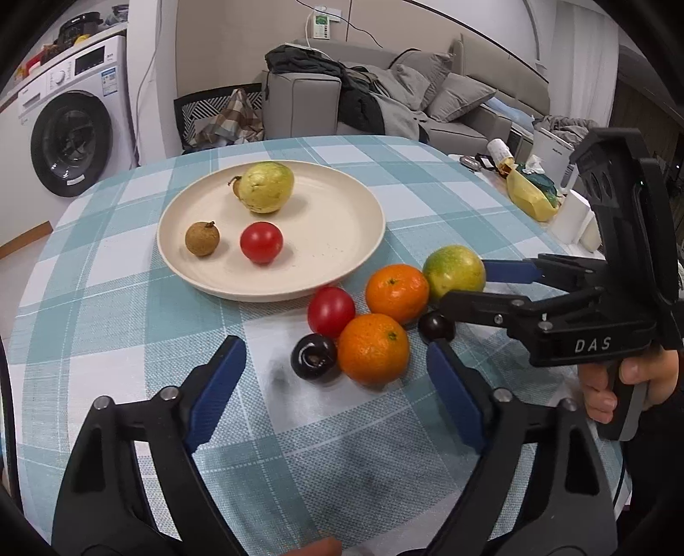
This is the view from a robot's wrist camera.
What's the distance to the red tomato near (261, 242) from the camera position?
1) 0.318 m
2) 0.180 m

2)

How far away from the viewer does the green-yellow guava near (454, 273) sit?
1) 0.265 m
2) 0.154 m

2)

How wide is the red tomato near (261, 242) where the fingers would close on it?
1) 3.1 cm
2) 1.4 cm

1)

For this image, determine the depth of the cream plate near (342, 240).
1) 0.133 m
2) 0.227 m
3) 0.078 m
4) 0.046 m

2)

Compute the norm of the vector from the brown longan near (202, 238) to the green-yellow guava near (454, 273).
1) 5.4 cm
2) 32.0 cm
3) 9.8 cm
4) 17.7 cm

4)

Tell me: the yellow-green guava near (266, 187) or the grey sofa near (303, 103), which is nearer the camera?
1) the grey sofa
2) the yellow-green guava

2)

